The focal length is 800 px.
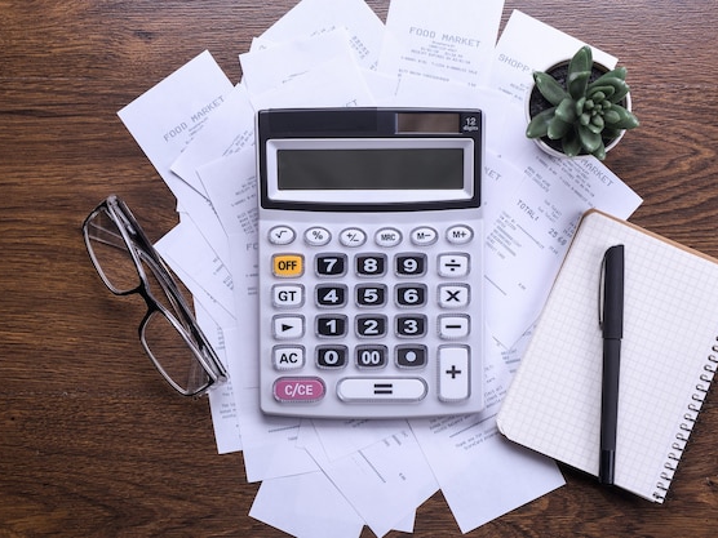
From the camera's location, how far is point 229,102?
2.39ft

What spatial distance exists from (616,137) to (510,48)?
13 cm

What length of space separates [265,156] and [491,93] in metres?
0.21

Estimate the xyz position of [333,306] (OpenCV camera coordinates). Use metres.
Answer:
(-0.02, 0.03, 0.69)

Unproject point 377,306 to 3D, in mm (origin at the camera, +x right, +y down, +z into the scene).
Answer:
(16, 33, 694)

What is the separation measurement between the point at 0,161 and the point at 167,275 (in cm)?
19

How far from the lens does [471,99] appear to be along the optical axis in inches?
28.4

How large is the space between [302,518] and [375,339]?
181 millimetres

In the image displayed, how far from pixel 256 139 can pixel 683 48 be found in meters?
0.39

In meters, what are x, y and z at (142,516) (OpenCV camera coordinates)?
(-0.20, 0.23, 0.73)

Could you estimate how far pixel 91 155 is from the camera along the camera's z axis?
73 cm

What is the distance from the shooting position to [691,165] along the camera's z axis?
0.72 m

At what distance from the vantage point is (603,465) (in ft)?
2.29

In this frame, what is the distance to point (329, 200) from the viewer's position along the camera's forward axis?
2.26 feet

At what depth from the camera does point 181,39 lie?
0.73 m

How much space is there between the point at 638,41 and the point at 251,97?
355mm

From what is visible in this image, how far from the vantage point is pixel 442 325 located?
695mm

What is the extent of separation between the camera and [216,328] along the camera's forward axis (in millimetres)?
735
